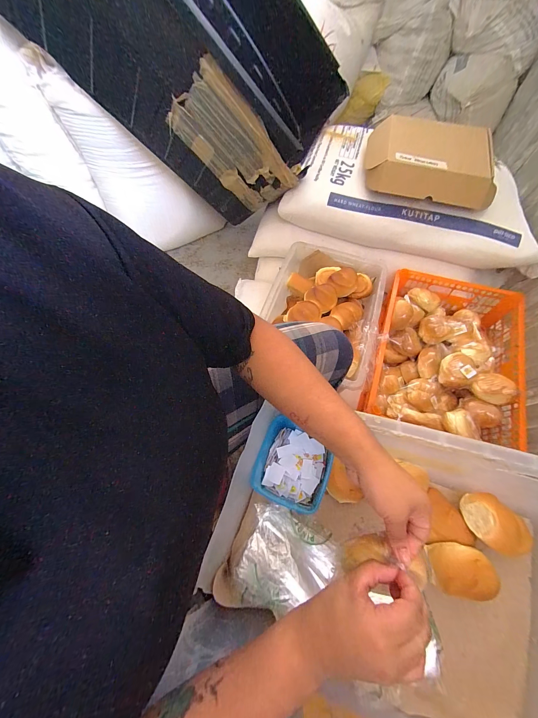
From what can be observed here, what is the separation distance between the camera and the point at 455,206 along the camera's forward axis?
657mm

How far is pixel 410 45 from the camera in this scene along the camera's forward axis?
969 millimetres

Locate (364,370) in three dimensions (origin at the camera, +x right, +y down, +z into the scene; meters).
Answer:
(0.223, 0.024, 0.599)

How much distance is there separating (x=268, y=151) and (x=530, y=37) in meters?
1.12

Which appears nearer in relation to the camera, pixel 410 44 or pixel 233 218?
pixel 233 218

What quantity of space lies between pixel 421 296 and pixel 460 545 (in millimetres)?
575

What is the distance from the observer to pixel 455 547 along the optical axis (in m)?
0.37

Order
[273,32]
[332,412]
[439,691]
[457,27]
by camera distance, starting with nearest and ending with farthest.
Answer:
1. [332,412]
2. [439,691]
3. [273,32]
4. [457,27]

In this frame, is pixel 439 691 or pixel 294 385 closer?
pixel 294 385

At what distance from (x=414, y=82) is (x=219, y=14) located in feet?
2.71

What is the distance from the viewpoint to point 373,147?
2.315 ft

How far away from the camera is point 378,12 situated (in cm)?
96.6

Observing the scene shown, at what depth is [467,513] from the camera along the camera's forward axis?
15.40 inches

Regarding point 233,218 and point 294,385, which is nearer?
point 294,385

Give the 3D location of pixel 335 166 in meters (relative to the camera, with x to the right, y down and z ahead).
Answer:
(0.195, -0.563, 0.743)

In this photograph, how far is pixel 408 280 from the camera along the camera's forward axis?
2.438 ft

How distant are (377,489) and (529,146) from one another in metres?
1.27

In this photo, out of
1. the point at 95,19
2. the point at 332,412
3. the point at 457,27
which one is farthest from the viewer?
the point at 457,27

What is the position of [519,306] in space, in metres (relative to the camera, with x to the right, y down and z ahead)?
(0.632, -0.136, 0.636)

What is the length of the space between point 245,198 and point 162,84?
11.54 inches

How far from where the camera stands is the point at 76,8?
524 mm

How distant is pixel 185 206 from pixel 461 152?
2.941 ft

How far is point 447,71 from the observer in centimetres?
100.0
